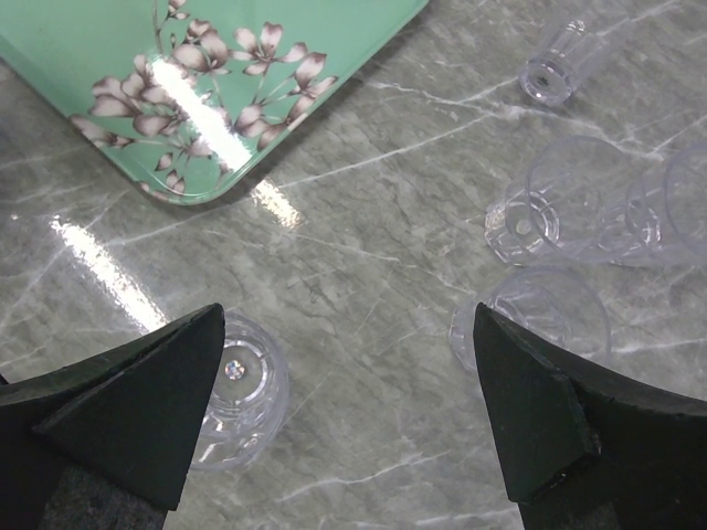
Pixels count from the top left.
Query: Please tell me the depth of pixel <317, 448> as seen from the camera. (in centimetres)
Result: 31.8 cm.
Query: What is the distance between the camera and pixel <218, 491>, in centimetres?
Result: 30.6 cm.
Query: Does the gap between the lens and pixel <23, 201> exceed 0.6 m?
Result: No.
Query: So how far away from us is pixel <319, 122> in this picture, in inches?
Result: 13.9 in.
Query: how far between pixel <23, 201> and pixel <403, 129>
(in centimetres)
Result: 29.5 cm.
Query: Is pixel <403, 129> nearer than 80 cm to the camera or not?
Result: Yes.
